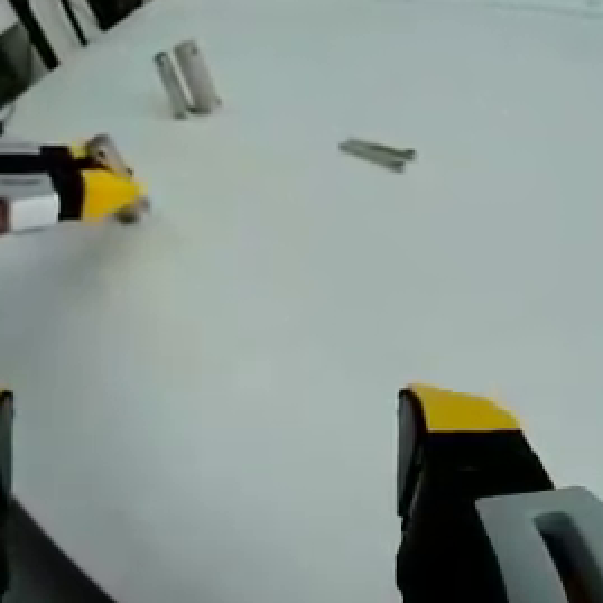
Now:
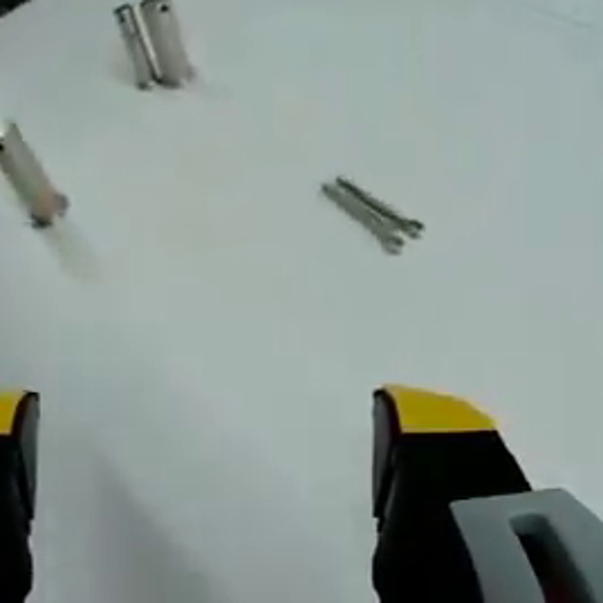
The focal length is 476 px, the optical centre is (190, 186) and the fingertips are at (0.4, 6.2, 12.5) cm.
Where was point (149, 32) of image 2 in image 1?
[182, 72]
